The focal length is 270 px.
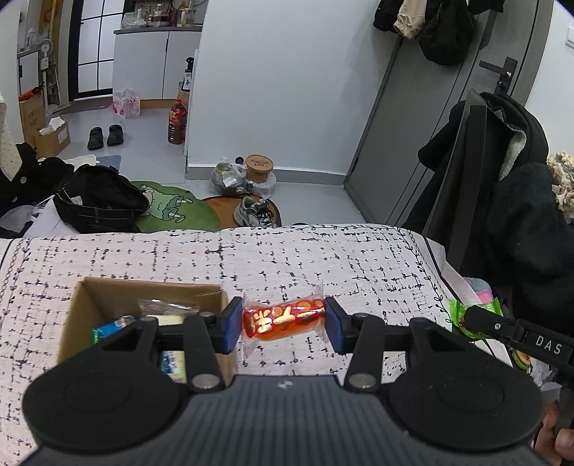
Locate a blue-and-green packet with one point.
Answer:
[111,328]

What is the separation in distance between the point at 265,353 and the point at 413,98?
121.9 centimetres

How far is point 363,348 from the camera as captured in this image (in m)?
0.077

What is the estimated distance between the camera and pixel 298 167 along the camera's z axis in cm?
145.9

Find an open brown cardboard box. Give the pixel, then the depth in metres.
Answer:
(86, 305), 0.212 metres

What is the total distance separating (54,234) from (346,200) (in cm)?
144.1

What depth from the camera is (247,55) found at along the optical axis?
37.96 inches

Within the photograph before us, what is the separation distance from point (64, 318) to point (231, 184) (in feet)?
3.274

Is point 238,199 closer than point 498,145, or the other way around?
point 498,145

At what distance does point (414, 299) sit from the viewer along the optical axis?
1.286ft

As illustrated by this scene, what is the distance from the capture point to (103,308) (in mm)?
236

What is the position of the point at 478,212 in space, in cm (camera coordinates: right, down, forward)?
(34.4, -4.8, 38.3)

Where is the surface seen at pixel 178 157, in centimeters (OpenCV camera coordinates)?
(-62.0, -48.3, 142.7)

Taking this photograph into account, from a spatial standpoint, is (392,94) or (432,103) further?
(392,94)

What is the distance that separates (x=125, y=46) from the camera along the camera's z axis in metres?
1.474

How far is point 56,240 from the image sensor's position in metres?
0.321

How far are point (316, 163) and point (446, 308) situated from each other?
3.995ft

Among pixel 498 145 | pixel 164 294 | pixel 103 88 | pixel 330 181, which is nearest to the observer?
pixel 164 294

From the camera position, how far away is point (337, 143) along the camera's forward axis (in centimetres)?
139.5

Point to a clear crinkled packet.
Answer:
[165,307]
